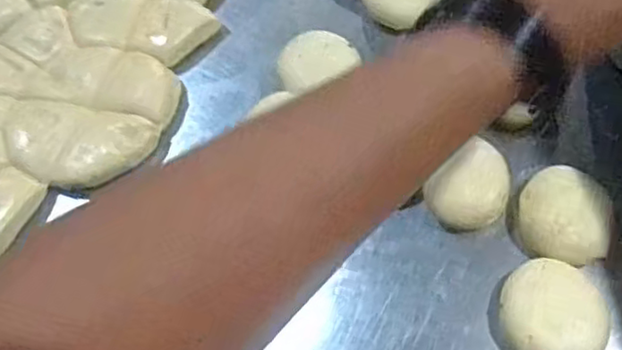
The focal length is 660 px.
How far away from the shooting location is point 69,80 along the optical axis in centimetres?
52.1

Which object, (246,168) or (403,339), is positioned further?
(403,339)

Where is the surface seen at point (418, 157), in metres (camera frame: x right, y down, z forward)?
(0.037, -0.006, 0.222)

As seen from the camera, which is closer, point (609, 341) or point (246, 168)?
point (246, 168)

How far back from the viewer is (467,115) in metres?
0.221

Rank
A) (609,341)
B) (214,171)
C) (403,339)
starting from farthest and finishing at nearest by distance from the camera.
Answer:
(403,339), (609,341), (214,171)

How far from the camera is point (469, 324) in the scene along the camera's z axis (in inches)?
15.33

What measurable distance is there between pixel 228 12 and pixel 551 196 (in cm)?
29.4

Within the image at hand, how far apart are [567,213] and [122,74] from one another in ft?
1.105

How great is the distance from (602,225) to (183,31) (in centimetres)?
33.6

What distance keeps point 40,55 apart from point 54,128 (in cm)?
7.7

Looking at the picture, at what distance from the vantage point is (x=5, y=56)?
0.537m

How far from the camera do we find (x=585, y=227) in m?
0.376

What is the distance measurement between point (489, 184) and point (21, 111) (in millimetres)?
342

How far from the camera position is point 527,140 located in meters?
0.433

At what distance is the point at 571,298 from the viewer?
1.191 feet

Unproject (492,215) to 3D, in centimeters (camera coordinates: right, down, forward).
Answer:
(11.6, 2.6, 40.8)

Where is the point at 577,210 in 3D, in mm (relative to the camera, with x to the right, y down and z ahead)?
(161, 22, 379)

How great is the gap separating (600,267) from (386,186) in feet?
0.740

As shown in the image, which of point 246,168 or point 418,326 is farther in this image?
point 418,326

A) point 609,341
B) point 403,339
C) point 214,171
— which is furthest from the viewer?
point 403,339

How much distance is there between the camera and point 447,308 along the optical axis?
1.298ft

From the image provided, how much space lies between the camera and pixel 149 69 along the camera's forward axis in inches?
20.04
